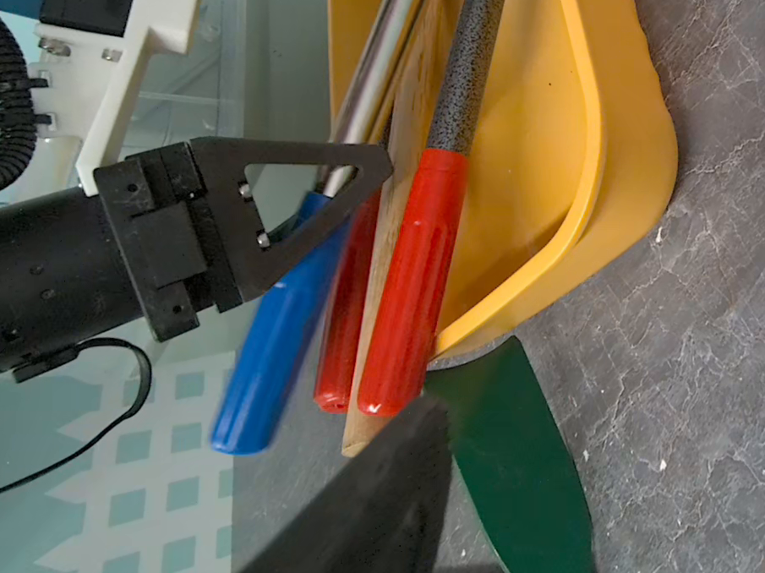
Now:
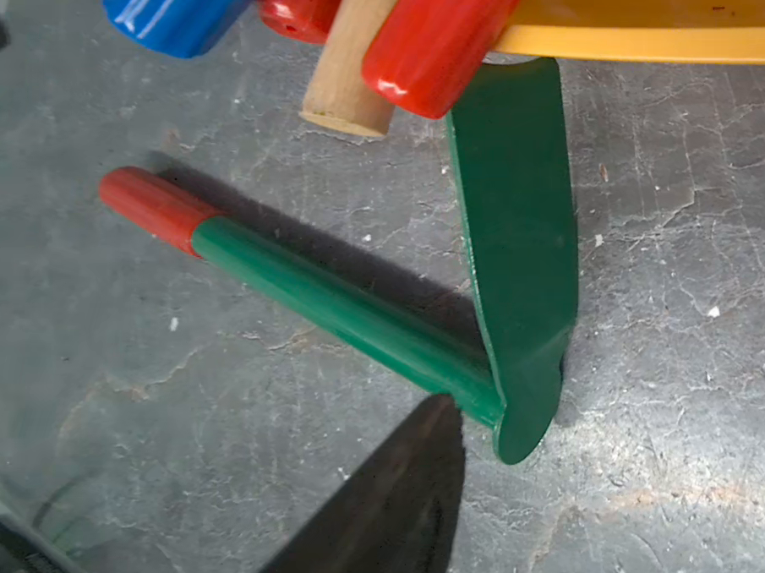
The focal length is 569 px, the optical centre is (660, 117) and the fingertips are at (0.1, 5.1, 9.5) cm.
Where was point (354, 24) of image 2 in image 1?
[357, 382]
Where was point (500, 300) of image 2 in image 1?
[511, 536]
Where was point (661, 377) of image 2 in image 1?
[654, 543]
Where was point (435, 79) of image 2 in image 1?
[394, 388]
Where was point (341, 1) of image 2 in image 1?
[353, 373]
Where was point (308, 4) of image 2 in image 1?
[343, 385]
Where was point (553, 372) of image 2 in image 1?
out of view
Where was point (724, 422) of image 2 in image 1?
[701, 555]
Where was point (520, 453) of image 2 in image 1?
out of view
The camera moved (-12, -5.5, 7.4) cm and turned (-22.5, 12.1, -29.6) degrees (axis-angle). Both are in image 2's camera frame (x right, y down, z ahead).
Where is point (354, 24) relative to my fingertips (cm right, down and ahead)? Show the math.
In image 1: (357, 382)
Lens distortion: small
Corrected for the turn = (357, 382) rotated by (22.5, -12.1, 29.6) degrees = (156, -59)
Shift in x = 156 - 354 = -198 px
Pixels from centre = 156 - 660 = -504 px
Depth = (focal length * move right - pixels from centre * move ahead) / shift = (569 * (-12) - (-504) * 7.4) / (-198) = (-6828 - (-3729.6)) / (-198) = -3098.4 / (-198) = 15.6 cm
Right of the camera ~ -8.3 cm
Down from the camera ~ -2.4 cm
Offset = (right, down, depth) - fingertips = (-8.3, -2.4, 15.6) - (0.1, 5.1, 9.5) = (-8.4, -7.5, 6.1) cm
Between the fingers? no
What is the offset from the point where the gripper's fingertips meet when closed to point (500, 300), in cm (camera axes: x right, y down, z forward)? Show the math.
In image 1: (511, 536)
Lens distortion: small
Corrected for the turn = (511, 536) rotated by (22.5, -12.1, 29.6) degrees = (282, 148)
Shift in x = 282 - 500 = -218 px
Pixels from centre = 282 - 660 = -378 px
Depth = (focal length * move right - pixels from centre * move ahead) / shift = (569 * (-12) - (-378) * 7.4) / (-218) = (-6828 - (-2797.2)) / (-218) = -4030.8 / (-218) = 18.5 cm
Right of the camera ~ -5.2 cm
Down from the camera ~ 5.6 cm
Offset = (right, down, depth) - fingertips = (-5.2, 5.6, 18.5) - (0.1, 5.1, 9.5) = (-5.3, 0.5, 9.0) cm
Between the fingers? no
